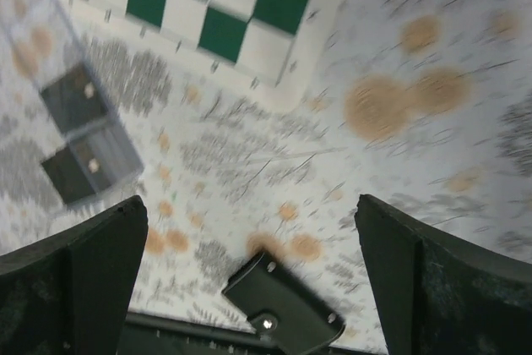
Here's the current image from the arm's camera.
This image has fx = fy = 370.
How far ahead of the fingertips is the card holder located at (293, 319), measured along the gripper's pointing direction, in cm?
~2.2 centimeters

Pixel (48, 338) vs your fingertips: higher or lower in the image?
lower

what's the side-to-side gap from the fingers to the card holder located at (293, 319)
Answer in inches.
right by 1.5 inches

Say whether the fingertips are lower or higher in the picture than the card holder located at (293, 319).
higher

